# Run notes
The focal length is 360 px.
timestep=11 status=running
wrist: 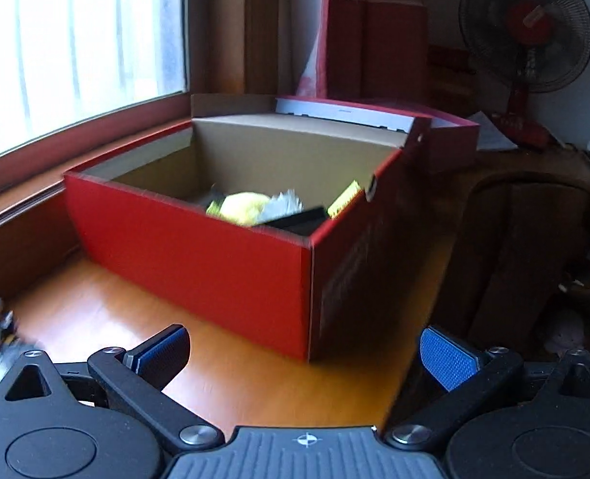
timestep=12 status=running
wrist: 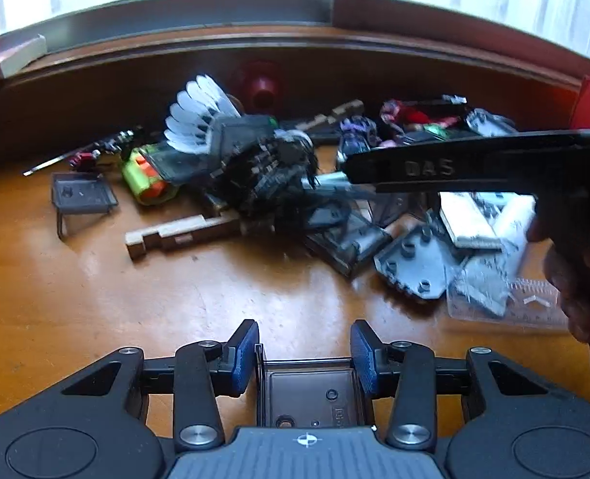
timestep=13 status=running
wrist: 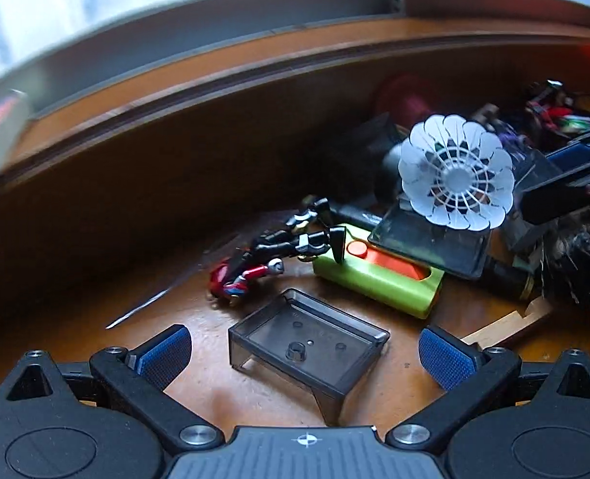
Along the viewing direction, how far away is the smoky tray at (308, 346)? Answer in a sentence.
The smoky tray at (308, 346) is at a depth of 0.165 meters.

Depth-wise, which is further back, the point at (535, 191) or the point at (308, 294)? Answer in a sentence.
As for the point at (535, 191) and the point at (308, 294), the farther away is the point at (308, 294).

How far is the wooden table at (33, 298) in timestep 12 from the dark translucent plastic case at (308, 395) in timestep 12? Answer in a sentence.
The distance from the wooden table at (33, 298) in timestep 12 to the dark translucent plastic case at (308, 395) in timestep 12 is 0.184 meters.

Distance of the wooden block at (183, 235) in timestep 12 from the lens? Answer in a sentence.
The wooden block at (183, 235) in timestep 12 sits 0.228 meters from the camera.

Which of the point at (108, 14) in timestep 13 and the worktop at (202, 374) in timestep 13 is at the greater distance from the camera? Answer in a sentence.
When the point at (108, 14) in timestep 13 and the worktop at (202, 374) in timestep 13 are compared by camera distance, the farther is the point at (108, 14) in timestep 13.

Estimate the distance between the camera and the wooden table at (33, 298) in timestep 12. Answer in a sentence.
The range from the camera to the wooden table at (33, 298) in timestep 12 is 0.188 meters.

